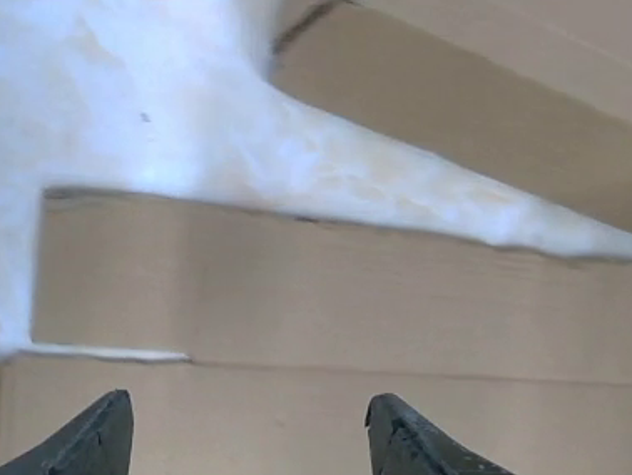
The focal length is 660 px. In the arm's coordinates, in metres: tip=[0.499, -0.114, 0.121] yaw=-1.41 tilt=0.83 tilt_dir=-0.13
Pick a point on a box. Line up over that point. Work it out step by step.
Box: at (586, 66)
Where the gripper would land: (181, 356)
Offset right in the image ≈ 0.120 m
Offset up in the image ≈ 0.096 m
Image right, in the arm's axes = (cos(yaw), sin(yaw)) = (cos(-1.41), sin(-1.41)) = (0.160, -0.987)
Image up, in the arm's axes = (-sin(yaw), cos(yaw)) = (0.987, 0.160)
Move = offset right × image right + offset up × image up = 0.120 × (0.160, -0.987) + 0.096 × (0.987, 0.160) = (0.114, -0.103) m
Target = tip + move = (0.499, -0.114) + (0.114, -0.103) = (0.613, -0.217) m
Length of the move = √(0.114² + (-0.103)²) = 0.154 m
Lined up already (within 0.02 m)? 0.154 ≥ 0.02, so no
